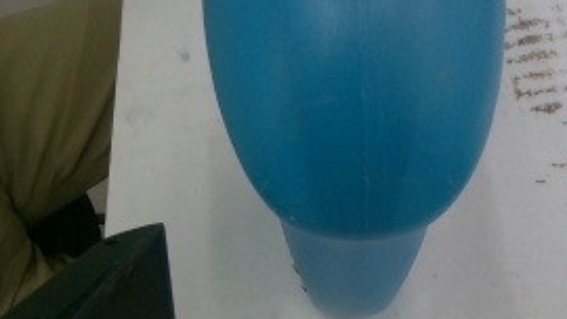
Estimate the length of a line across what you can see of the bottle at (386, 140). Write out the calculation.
Real span ≈ 4.2 cm
Edge pixels: (232, 140), (484, 140)
Span in the image = 484 - 232 = 252 px
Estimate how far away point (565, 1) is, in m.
0.269
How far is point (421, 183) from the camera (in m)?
0.074
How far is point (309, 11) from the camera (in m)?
0.064
